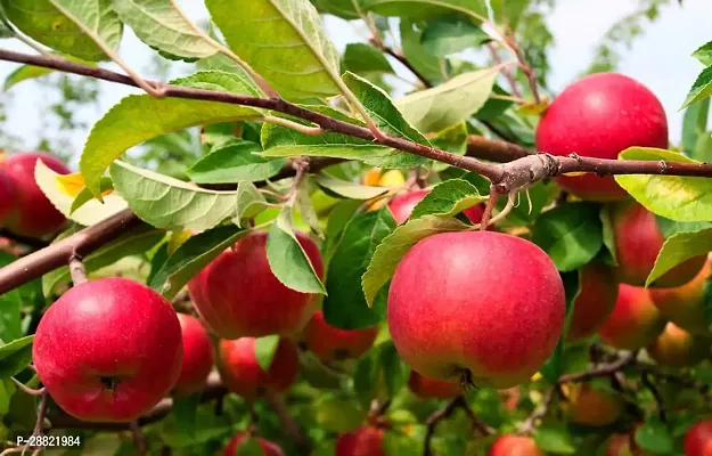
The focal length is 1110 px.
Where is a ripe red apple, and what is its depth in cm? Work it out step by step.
Position in the image: (476, 307)
Opposite edges: (390, 302), (563, 314)
Size in pixels = sqrt((563 - 390)^2 + (314 - 302)^2) = 173 px
True size ≈ 7.7 cm
Distance = focal length * true size / size in pixels = 1110 * 7.7 / 173 = 49.4 cm
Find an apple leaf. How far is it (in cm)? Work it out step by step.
Position in the image: (160, 119)
Opposite edges: (82, 153), (251, 82)
Size in pixels = sqrt((251 - 82)^2 + (153 - 82)^2) = 183 px
True size ≈ 7.7 cm
Distance = focal length * true size / size in pixels = 1110 * 7.7 / 183 = 46.7 cm
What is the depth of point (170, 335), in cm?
57.4
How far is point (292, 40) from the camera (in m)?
0.476
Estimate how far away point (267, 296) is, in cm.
63.0
